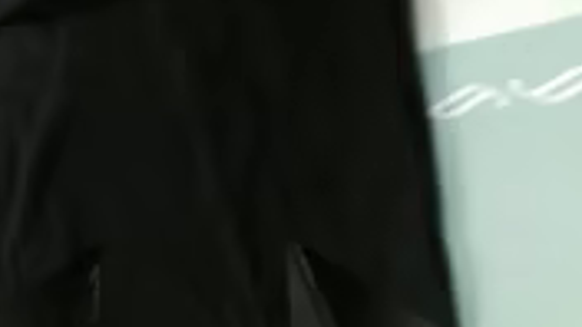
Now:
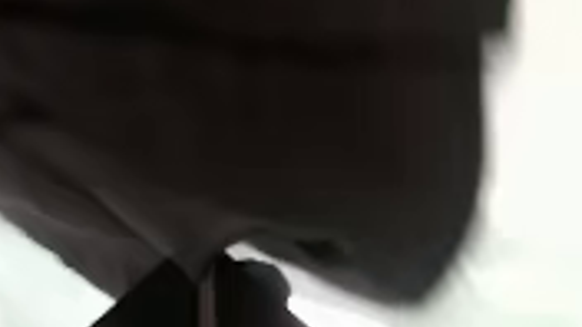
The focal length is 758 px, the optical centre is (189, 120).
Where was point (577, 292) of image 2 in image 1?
[523, 84]
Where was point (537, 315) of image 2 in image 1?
[497, 122]
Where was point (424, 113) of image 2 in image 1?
out of view
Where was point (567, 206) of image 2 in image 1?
[499, 2]
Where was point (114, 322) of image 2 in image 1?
on the gripper
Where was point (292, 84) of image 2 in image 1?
out of view
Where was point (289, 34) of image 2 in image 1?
out of view
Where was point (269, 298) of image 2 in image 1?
on the gripper
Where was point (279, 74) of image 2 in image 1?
out of view
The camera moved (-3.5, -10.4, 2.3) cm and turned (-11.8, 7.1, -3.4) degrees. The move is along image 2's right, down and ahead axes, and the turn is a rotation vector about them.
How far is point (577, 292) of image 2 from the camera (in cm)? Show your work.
In image 1: (523, 84)
Lens distortion: small
With the camera's turn undone = (523, 84) rotated by (11.8, -7.1, 3.4) degrees = (430, -54)
Disparity in y = -54 - 292 = -346 px
Pixels from centre = -54 - 120 = -174 px
Depth = (focal length × move down - pixels from centre × move ahead) / disparity = (758 × (-10.4) - (-174) × 2.3) / (-346) = (-7883.2 - (-400.2)) / (-346) = -7483 / (-346) = 21.6 cm
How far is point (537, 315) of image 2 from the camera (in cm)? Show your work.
In image 1: (497, 122)
Lens distortion: small
With the camera's turn undone = (497, 122) rotated by (11.8, -7.1, 3.4) degrees = (401, -18)
Disparity in y = -18 - 315 = -333 px
Pixels from centre = -18 - 120 = -138 px
Depth = (focal length × move down - pixels from centre × move ahead) / disparity = (758 × (-10.4) - (-138) × 2.3) / (-333) = (-7883.2 - (-317.4)) / (-333) = -7565.8 / (-333) = 22.7 cm
